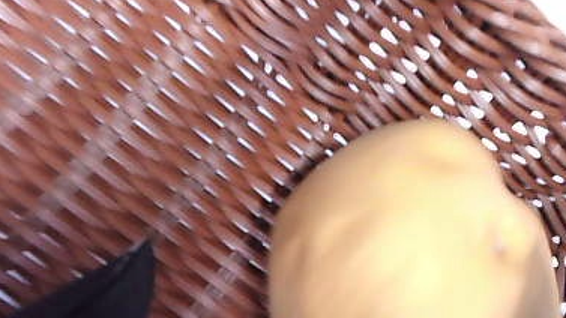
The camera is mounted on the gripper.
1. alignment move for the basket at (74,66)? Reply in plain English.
3.2 in to the left and 0.8 in up to line up with the basket at (74,66).
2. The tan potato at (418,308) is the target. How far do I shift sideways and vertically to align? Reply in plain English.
0.4 in to the right and 0.5 in down to line up with the tan potato at (418,308).
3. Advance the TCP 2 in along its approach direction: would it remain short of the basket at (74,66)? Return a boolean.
True
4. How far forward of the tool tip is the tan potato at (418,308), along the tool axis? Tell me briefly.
Still 0.2 in.
